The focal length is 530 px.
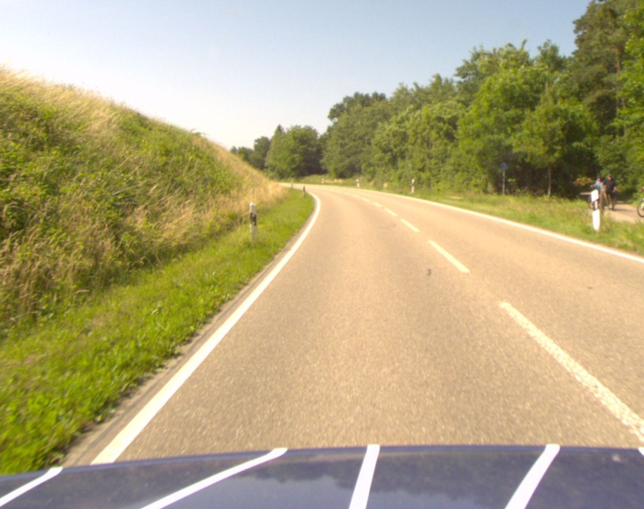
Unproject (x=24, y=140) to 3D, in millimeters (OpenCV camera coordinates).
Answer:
(-5927, -2368, 11206)

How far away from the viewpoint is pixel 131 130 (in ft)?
64.9

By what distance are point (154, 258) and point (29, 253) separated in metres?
2.67

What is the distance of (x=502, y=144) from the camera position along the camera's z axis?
34.6 metres

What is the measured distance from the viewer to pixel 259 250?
37.8 ft

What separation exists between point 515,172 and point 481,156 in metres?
2.93

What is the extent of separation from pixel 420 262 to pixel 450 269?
3.29 ft

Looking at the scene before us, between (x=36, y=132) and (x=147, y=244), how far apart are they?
4.12 meters

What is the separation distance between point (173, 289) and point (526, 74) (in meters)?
32.8

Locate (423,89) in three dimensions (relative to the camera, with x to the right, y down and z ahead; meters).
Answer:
(15.35, -24.22, 74.56)

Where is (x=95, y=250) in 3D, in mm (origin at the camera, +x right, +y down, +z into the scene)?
(-3570, -127, 9042)

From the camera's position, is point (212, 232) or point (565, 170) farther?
point (565, 170)

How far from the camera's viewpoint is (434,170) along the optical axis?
47.1 m

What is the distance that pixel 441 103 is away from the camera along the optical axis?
5812 cm

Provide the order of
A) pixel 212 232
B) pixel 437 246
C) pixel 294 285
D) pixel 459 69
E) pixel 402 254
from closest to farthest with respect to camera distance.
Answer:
pixel 294 285 < pixel 402 254 < pixel 437 246 < pixel 212 232 < pixel 459 69

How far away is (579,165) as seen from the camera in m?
34.5

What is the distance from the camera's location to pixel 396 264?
32.6 feet

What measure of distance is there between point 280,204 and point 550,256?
19.8 metres

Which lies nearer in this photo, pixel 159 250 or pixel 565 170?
pixel 159 250

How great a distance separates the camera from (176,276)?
9.31 meters

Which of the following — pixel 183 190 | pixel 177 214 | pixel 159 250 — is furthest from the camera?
pixel 183 190

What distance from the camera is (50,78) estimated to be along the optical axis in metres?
14.5

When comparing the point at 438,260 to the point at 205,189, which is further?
the point at 205,189
